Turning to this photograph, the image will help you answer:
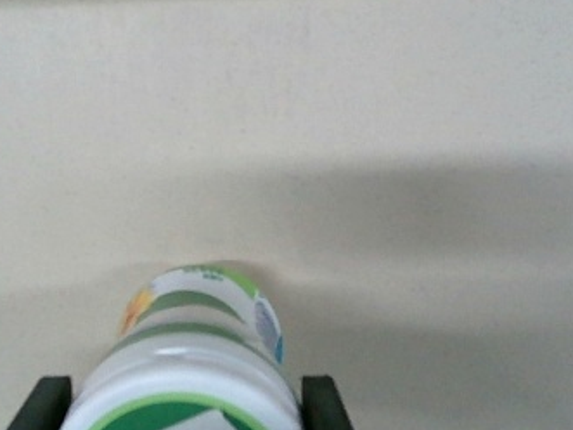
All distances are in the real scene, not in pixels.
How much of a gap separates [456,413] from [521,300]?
0.046 metres

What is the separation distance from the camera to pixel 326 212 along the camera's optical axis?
0.228m

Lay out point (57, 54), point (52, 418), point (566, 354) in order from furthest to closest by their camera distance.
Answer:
point (566, 354) > point (57, 54) > point (52, 418)

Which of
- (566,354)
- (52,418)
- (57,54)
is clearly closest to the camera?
(52,418)

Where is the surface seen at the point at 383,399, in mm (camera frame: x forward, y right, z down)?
(242, 33, 64)

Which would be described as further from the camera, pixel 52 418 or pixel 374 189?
pixel 374 189

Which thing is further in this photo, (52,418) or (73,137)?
(73,137)

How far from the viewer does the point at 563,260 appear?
23.3 cm

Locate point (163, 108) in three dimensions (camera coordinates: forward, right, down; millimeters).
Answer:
(220, -41, -36)

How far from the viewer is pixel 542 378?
24.1 cm

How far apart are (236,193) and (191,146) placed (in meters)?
0.022

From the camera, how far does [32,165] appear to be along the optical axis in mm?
222

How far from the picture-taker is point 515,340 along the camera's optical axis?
0.238 m

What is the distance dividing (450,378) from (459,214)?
5.8 cm

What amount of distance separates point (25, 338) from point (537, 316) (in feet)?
0.586

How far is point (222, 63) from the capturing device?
0.713 ft

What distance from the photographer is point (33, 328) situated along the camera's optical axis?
0.233 m

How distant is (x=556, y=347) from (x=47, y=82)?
19.5 centimetres

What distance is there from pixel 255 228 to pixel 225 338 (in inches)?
3.31

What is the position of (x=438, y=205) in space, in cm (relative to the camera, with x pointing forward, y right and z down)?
(22.8, 5.0, -0.4)

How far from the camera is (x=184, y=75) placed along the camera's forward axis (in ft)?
0.714

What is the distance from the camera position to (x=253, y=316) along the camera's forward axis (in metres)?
0.193
